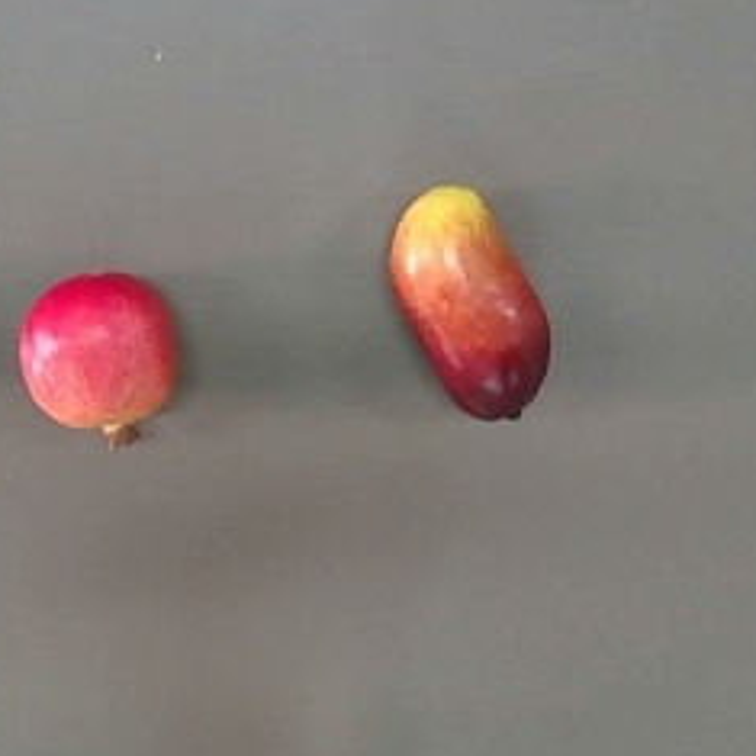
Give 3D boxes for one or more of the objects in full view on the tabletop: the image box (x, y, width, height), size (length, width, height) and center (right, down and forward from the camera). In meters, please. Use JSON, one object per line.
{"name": "red apple", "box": [19, 273, 158, 174], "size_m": [0.074, 0.072, 0.066], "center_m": [-0.133, -0.018, 0.613]}

